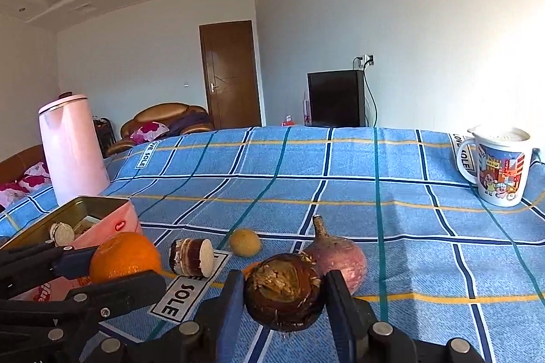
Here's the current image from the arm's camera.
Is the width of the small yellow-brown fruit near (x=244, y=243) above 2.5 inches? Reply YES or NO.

NO

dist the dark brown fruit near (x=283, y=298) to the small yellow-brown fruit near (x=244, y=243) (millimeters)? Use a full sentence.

The 3D distance between the dark brown fruit near (x=283, y=298) and the small yellow-brown fruit near (x=244, y=243) comes to 138 millimeters.

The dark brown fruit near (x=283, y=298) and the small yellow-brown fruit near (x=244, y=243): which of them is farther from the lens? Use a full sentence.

As for the dark brown fruit near (x=283, y=298) and the small yellow-brown fruit near (x=244, y=243), the farther away is the small yellow-brown fruit.

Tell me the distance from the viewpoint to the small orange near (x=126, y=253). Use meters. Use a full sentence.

In this image, the depth of the small orange near (x=126, y=253) is roughly 0.123 meters.

